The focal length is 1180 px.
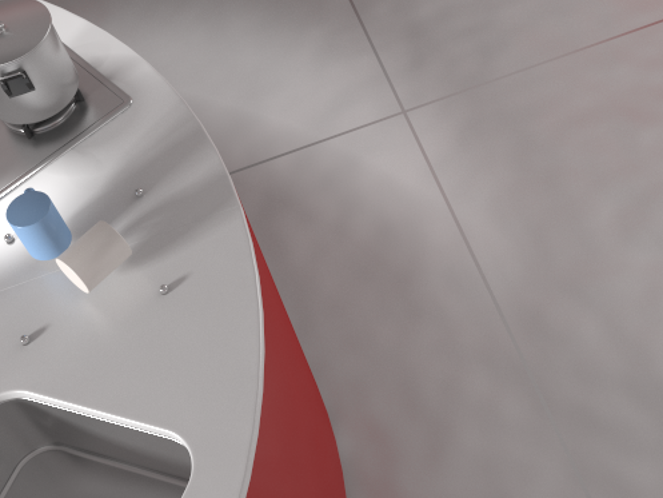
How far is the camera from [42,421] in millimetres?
2091

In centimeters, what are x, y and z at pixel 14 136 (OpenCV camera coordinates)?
(-62, -22, 238)

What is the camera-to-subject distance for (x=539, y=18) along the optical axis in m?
3.55

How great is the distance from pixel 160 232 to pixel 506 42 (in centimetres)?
169

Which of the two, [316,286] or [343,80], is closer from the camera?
[316,286]

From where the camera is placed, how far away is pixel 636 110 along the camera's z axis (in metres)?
3.26

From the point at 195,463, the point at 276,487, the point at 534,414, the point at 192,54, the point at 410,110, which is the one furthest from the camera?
the point at 192,54

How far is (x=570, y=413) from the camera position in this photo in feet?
9.04

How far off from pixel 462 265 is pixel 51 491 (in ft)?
4.31

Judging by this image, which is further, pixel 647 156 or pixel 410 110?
pixel 410 110

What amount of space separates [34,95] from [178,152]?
290mm

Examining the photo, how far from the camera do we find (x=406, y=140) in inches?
132

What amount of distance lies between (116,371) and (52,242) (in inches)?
10.9

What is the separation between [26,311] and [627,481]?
1362 mm

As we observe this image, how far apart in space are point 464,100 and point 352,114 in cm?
33

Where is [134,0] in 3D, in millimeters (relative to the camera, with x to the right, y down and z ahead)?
(-648, -819, 3950)

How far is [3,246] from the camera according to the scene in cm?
222

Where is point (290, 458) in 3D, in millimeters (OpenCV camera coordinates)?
(-70, 365, 2094)

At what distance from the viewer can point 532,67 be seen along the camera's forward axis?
11.3ft

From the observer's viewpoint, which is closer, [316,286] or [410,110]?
[316,286]

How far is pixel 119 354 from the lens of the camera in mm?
2023

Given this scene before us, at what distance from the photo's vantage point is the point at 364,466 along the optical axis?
2.79 meters

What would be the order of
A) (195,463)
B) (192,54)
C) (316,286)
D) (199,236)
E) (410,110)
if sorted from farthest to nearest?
(192,54)
(410,110)
(316,286)
(199,236)
(195,463)
